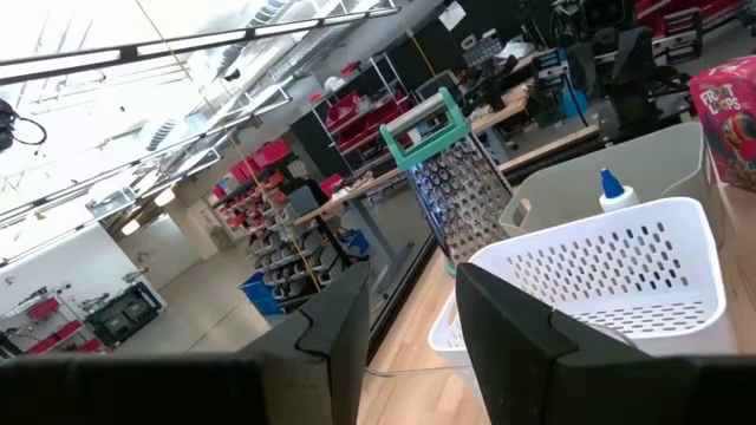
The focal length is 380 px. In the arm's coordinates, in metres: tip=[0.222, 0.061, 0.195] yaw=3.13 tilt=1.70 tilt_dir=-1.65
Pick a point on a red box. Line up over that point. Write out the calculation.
Red box: at (723, 87)
Where the gripper would land: below the image
Gap right in the image ≈ 0.307 m
Gap up in the image ≈ 0.266 m
Image right, in the arm's axes = (cos(yaw), sin(yaw)) = (cos(3.13), sin(3.13)) = (-1.000, 0.012)
Image up, in the arm's axes = (-sin(yaw), cos(yaw)) = (-0.012, -1.000)
Move = gap right × image right + gap up × image up = 0.307 × (-1.000, 0.012) + 0.266 × (-0.012, -1.000) = (-0.310, -0.262) m
Goal = tip + move = (0.222, 0.061) + (-0.310, -0.262) = (-0.088, -0.201) m
Length of the move = √((-0.310)² + (-0.262)²) = 0.406 m
Already lined up (within 0.02 m)? 0.406 ≥ 0.02, so no
